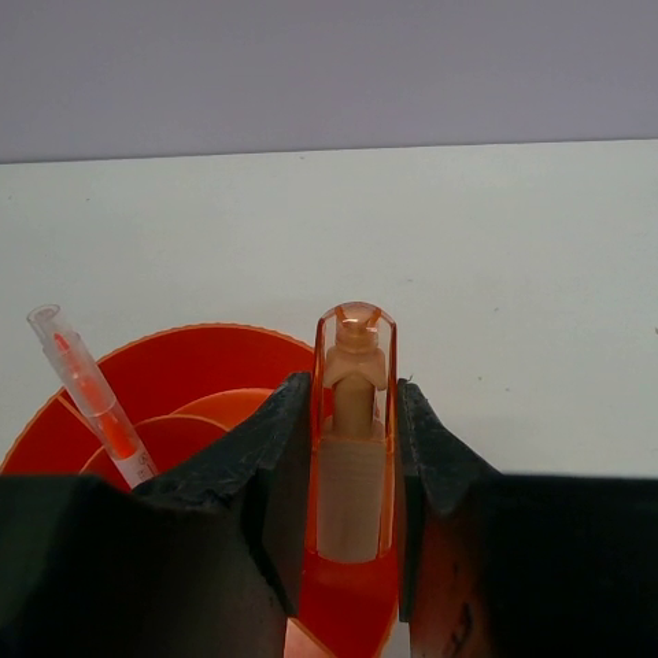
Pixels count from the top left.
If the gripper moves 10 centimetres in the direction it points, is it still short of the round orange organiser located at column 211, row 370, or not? no
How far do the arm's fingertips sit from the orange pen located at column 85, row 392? It's 7.8 centimetres.
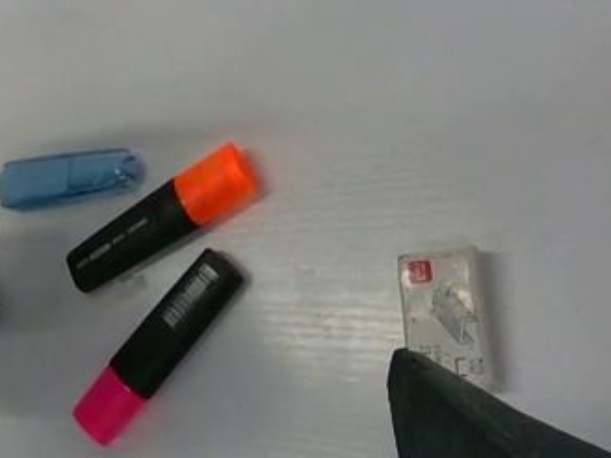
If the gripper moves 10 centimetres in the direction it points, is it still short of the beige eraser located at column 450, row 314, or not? no
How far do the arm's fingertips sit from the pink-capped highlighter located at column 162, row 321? It's 18.5 centimetres.
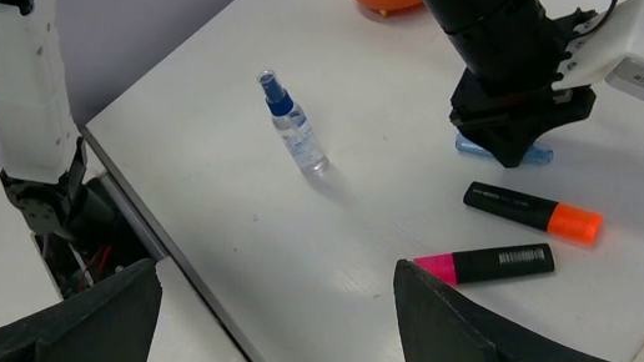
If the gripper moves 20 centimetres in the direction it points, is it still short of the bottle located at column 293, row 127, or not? yes
